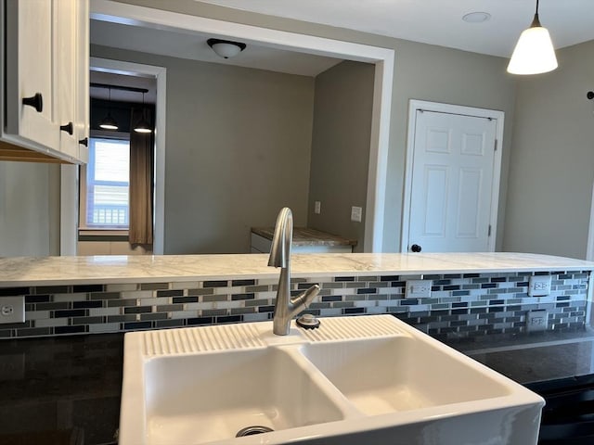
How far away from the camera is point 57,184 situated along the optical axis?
3117 mm

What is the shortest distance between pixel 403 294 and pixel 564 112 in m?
2.44

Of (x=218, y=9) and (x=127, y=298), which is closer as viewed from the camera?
(x=127, y=298)

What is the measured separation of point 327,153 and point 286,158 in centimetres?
48

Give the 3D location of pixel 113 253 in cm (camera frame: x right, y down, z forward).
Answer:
(-274, 46, 650)

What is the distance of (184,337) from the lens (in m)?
1.14

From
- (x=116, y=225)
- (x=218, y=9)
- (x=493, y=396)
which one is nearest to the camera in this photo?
(x=493, y=396)

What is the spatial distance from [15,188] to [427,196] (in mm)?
2761

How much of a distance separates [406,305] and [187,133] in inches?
116

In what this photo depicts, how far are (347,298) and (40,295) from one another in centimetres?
94

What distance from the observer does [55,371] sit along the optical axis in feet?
3.41

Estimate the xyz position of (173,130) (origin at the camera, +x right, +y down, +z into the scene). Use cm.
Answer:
(-111, -83, 390)

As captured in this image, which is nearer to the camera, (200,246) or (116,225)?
(200,246)

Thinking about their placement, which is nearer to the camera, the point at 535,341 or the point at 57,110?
the point at 57,110

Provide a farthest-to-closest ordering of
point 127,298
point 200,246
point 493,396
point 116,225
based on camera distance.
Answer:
point 116,225, point 200,246, point 127,298, point 493,396

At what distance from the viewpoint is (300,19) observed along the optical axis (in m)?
2.94

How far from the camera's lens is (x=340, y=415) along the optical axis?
816 millimetres

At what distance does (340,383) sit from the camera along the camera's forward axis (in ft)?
3.95

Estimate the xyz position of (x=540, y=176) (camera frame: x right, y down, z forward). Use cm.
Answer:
(190, -36, 338)

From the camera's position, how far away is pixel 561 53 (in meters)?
3.18

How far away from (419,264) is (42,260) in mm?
1346

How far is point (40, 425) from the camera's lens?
2.64 feet

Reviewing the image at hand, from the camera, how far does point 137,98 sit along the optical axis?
20.0 feet
